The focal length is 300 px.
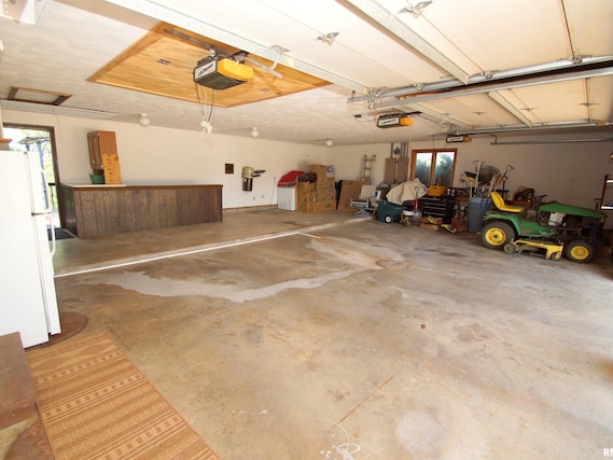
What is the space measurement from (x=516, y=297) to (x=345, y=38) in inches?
136

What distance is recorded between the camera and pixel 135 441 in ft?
5.12

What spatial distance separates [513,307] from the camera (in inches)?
134

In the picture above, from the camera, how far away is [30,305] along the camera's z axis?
7.46ft

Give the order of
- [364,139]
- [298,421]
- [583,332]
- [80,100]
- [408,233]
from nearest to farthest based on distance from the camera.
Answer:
[298,421] < [583,332] < [80,100] < [408,233] < [364,139]

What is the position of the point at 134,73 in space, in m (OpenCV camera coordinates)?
(-1.96, -1.77, 3.27)

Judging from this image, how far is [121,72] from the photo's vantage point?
324 cm

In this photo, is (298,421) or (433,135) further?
(433,135)

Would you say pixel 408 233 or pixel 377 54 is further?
pixel 408 233

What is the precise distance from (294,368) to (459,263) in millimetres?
3811

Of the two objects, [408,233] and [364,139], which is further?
[364,139]

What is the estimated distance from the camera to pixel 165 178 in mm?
7645

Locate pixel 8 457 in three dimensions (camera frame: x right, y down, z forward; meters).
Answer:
(-1.52, 1.16, 1.44)

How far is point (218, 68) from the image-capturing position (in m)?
2.35

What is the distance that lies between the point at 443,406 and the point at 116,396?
6.82ft

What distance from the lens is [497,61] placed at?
261cm

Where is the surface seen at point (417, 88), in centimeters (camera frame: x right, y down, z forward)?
(122, -157, 337)

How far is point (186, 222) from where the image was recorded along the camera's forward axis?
7.07 meters

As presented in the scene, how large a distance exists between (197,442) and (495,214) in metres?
6.22

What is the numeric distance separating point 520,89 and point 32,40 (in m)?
4.76

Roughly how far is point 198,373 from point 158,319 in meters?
0.96

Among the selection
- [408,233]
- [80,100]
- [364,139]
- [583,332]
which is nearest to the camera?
[583,332]

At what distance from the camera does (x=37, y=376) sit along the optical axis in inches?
78.2
